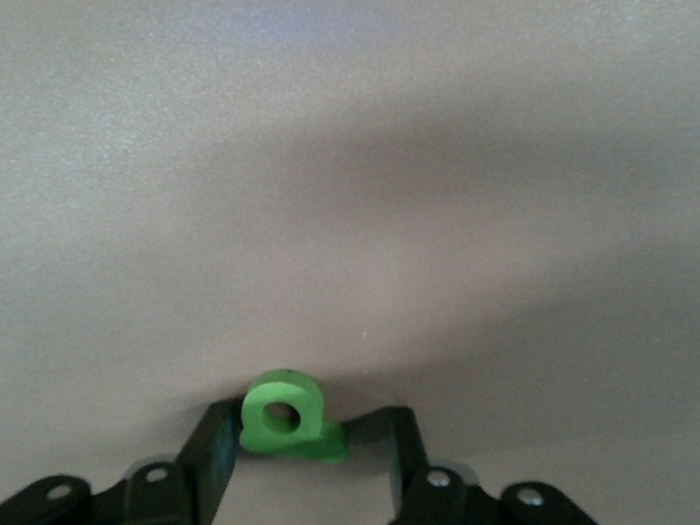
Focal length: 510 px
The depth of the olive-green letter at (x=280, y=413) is 0.154 m.
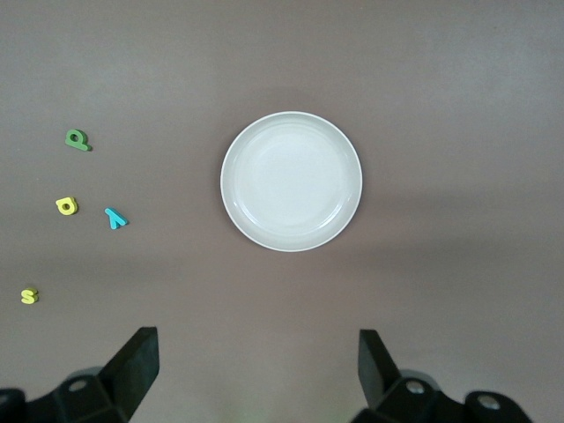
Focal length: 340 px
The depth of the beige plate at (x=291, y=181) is 0.497 m.
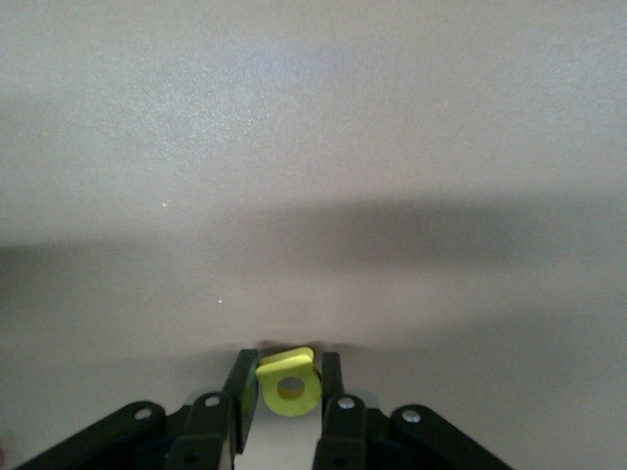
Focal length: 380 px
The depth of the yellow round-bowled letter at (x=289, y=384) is 0.162 m.
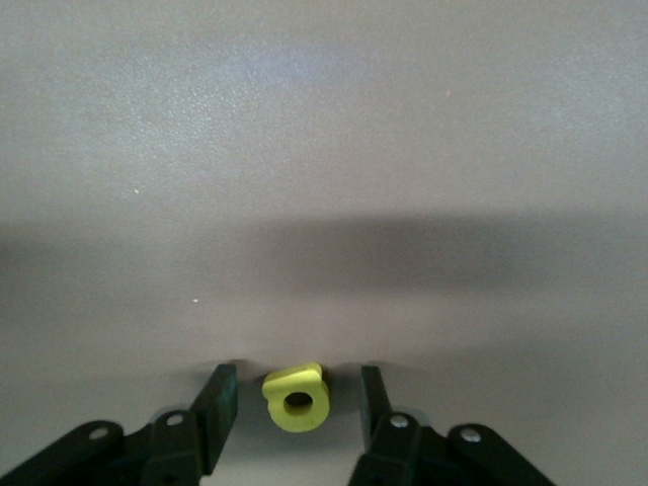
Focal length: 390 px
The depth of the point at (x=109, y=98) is 0.145 m.
